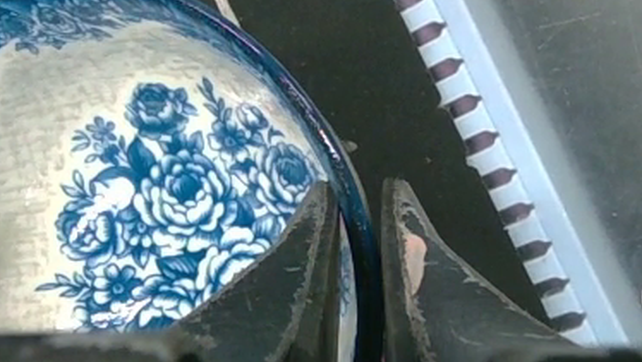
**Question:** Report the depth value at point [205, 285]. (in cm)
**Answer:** 18.6 centimetres

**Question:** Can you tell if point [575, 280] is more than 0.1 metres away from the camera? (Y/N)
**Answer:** Y

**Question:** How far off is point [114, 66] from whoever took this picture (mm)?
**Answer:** 166 millimetres

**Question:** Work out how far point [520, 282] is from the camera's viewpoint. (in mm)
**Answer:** 201 millimetres

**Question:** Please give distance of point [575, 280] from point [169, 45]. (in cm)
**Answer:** 12.0 centimetres

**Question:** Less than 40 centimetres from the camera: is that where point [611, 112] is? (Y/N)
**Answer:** Y

